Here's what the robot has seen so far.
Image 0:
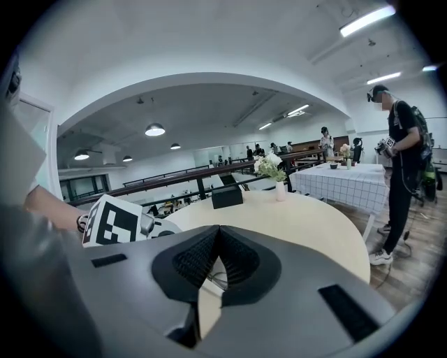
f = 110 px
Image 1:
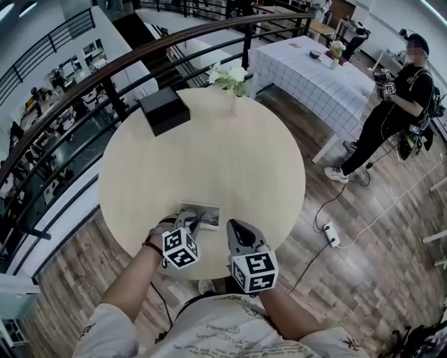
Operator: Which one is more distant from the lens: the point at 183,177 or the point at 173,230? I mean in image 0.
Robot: the point at 183,177
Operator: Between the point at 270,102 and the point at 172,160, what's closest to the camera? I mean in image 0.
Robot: the point at 270,102
